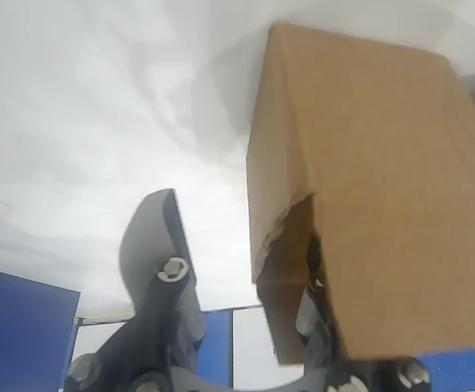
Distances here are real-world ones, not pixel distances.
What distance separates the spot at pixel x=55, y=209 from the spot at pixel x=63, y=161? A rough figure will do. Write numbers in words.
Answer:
Seven centimetres.
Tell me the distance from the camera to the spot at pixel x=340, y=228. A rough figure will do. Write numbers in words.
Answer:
Seven centimetres.
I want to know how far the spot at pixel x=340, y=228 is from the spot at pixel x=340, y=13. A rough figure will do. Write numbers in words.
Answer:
Nine centimetres.
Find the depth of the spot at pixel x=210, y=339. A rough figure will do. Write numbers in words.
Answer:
Three hundred twenty-three centimetres.
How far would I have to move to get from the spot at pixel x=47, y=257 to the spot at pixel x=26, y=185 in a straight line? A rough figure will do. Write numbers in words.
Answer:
Seventeen centimetres.
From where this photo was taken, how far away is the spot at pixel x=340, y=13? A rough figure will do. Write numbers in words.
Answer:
Ten centimetres.
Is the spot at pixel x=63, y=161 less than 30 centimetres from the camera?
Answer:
Yes.
